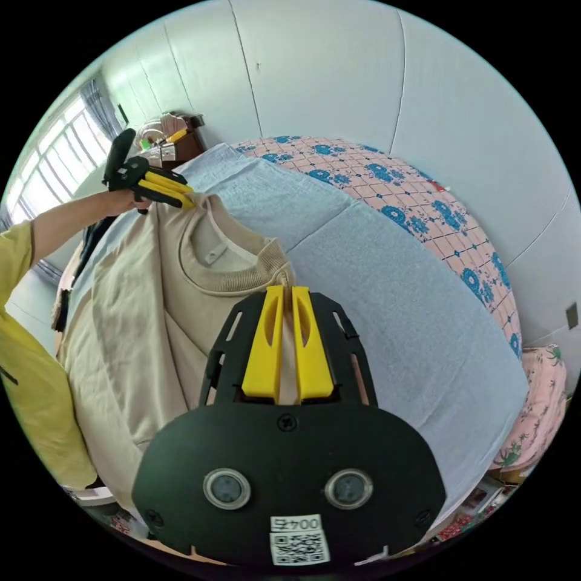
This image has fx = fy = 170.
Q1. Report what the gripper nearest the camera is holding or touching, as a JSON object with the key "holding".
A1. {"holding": "beige sweatshirt"}

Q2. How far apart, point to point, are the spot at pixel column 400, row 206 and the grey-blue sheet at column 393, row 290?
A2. 19.5 cm

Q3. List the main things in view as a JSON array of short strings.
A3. ["beige sweatshirt", "light blue sheet", "pink and blue patterned bedding", "two black and yellow grippers", "person's arm", "window", "curtain", "white wall", "pink pillow"]

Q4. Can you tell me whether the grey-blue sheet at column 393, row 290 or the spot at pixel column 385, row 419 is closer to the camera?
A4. the spot at pixel column 385, row 419

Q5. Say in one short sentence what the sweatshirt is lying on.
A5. The sweatshirt is on the light blue sheet.

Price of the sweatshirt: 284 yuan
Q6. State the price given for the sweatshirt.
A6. 284 yuan

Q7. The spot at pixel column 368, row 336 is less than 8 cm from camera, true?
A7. no

